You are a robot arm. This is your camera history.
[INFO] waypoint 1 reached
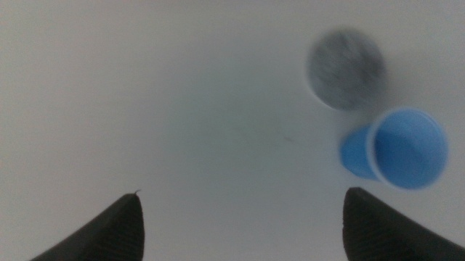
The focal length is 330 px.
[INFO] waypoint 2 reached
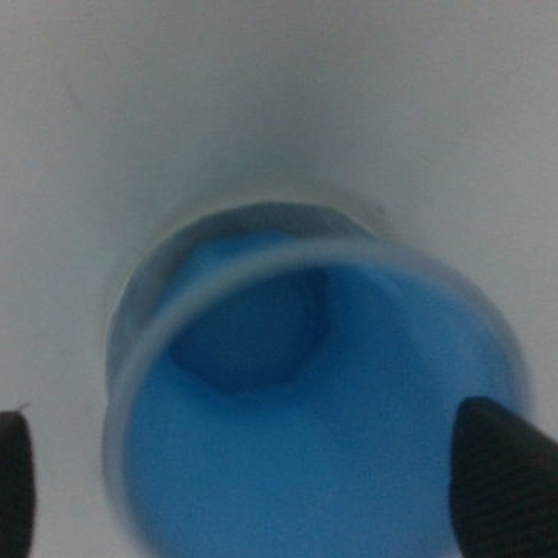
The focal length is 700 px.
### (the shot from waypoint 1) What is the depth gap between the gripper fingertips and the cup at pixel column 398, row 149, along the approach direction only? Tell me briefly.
173 mm along the approach axis.

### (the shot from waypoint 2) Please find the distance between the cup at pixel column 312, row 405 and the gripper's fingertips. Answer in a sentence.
The cup at pixel column 312, row 405 is 81 mm away.

